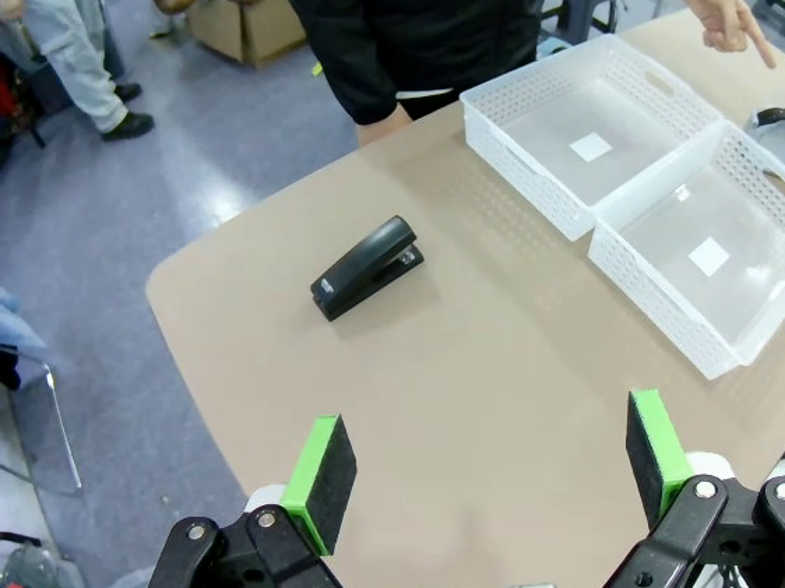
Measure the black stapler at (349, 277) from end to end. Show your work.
True span ≈ 11.4 cm
Opposite edges: (314, 301), (413, 235)
Span in pixels = √((413 − 314)² + (301 − 235)²) = 119 px
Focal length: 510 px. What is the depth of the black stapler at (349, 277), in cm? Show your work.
Depth = focal length × true span ÷ span in pixels = 510 × 11.4 ÷ 119 = 48.9 cm
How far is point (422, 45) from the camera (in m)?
0.679
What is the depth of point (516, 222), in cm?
56.7
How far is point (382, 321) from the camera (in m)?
0.497
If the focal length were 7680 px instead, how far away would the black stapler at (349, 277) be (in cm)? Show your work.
Depth = focal length × true span ÷ span in pixels = 7680 × 11.4 ÷ 119 = 735.7 cm
